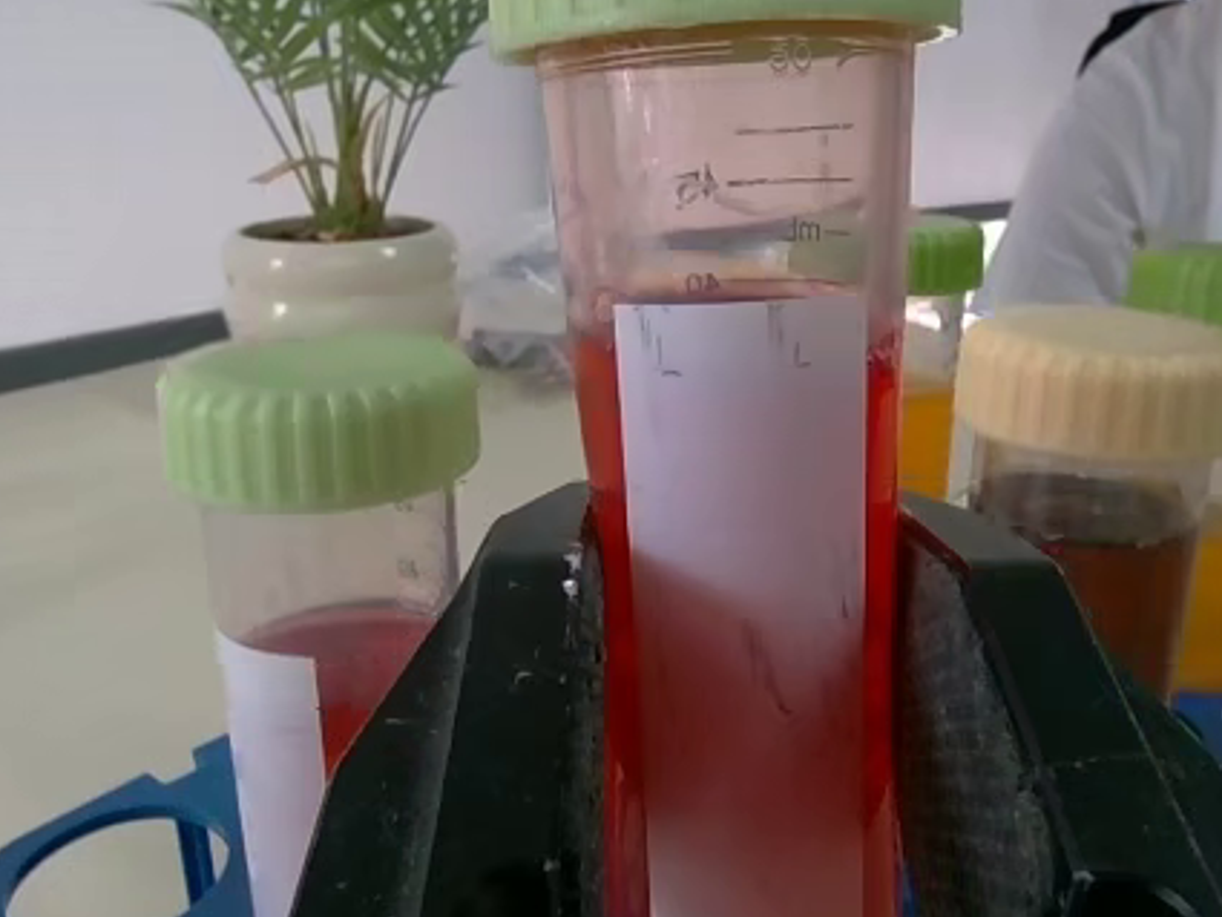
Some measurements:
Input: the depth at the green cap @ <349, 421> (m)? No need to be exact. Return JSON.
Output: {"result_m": 0.12}
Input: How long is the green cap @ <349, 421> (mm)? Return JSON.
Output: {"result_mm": 34}
